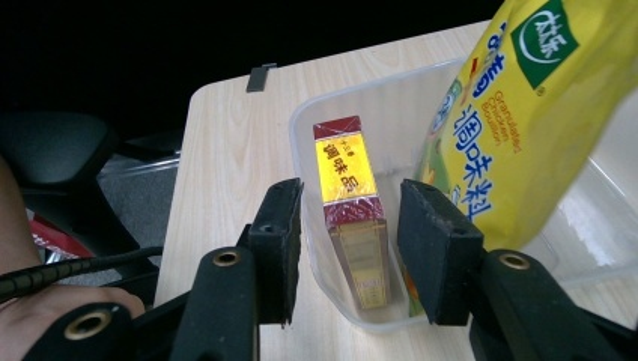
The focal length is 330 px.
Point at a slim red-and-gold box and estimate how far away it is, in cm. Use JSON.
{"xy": [346, 199], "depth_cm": 13.2}
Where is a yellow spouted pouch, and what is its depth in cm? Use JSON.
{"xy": [519, 113], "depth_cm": 12.2}
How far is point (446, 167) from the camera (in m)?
0.165
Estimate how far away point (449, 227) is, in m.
0.074
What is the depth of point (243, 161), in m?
0.327
